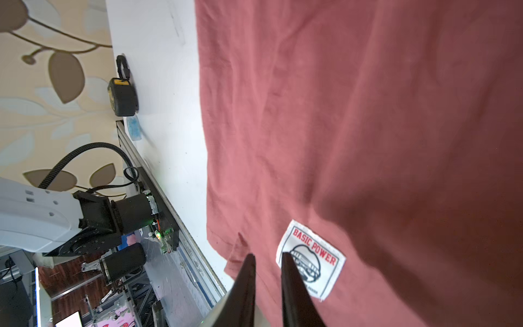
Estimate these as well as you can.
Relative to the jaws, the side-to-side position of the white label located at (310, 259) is twenty-nine millimetres to the right.
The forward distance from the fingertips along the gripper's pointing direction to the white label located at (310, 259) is eighteen millimetres.
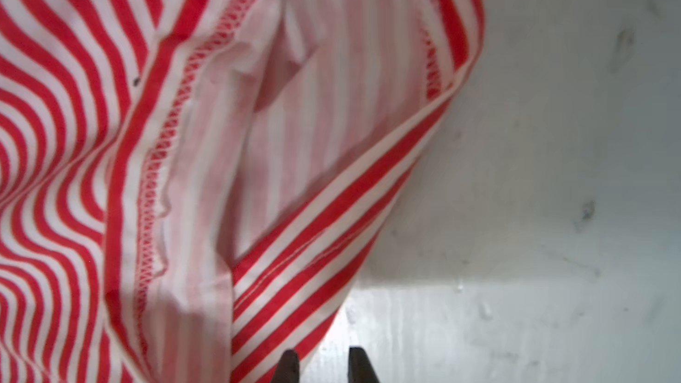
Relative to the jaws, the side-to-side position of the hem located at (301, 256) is six millimetres to the left.
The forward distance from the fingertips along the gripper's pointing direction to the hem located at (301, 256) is twenty-four millimetres.
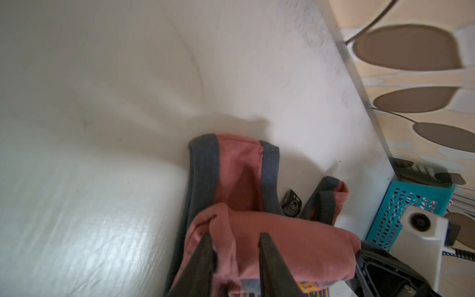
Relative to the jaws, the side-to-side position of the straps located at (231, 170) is three millimetres to the left.
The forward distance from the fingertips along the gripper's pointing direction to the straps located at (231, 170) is fifty-two millimetres.
